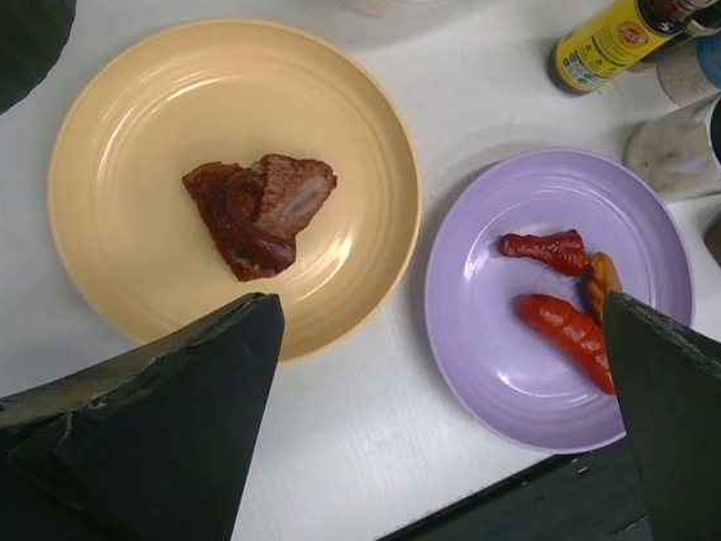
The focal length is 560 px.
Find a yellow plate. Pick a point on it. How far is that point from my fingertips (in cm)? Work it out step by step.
Where the fingertips would meet: at (439, 307), depth ≈ 14.9 cm
Yellow plate: at (149, 116), depth ≈ 31.7 cm
Forward = object depth - fingertip depth = 31.7 - 14.9 = 16.8 cm
Right of the fingertips ≈ -16.7 cm
Down from the fingertips ≈ -8.7 cm
Total distance = sqrt(forward^2 + right^2 + down^2) = sqrt(16.8^2 + (-16.7)^2 + (-8.7)^2) = 25.2 cm
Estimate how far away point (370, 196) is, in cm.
35.5
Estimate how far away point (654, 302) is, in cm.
40.8
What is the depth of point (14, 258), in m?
0.302
